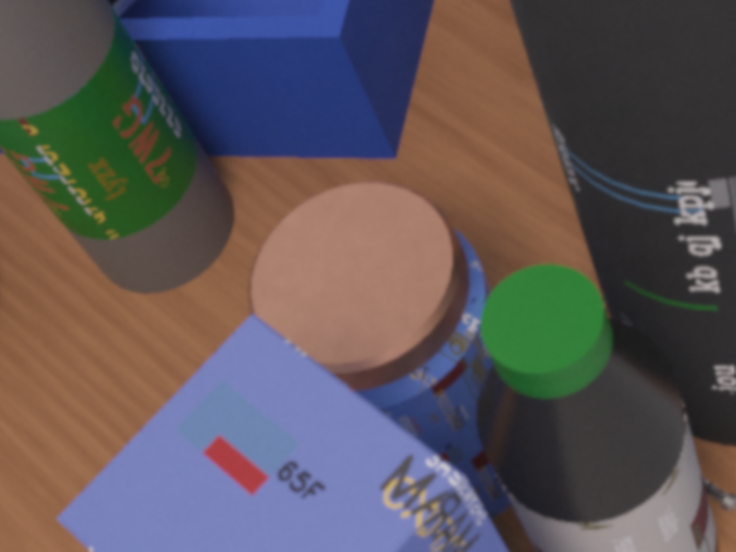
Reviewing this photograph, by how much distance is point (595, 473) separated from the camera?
0.397 meters

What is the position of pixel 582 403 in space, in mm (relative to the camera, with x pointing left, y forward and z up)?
(-52, 386, -31)

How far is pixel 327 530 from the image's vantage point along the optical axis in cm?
32.4

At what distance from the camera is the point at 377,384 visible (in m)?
0.439

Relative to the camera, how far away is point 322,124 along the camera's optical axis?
605 mm

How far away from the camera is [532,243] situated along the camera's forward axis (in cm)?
57.8

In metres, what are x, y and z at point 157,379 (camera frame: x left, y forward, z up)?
(0.079, 0.594, -0.039)

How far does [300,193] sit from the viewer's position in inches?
24.43

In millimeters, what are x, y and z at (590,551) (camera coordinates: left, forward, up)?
(-61, 432, -75)

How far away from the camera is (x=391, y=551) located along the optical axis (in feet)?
1.042

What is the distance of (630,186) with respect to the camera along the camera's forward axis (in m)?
0.399

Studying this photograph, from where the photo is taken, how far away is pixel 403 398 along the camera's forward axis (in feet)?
1.457
